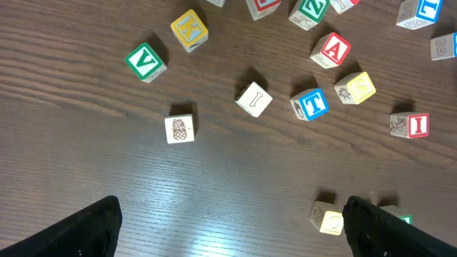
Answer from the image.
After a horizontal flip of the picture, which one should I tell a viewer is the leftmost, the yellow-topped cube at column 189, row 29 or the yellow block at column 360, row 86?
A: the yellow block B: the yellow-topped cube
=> A: the yellow block
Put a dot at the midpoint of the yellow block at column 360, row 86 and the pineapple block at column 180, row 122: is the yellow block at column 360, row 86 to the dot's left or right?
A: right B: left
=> A: right
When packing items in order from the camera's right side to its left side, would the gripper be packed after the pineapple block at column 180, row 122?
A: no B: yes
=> A: no
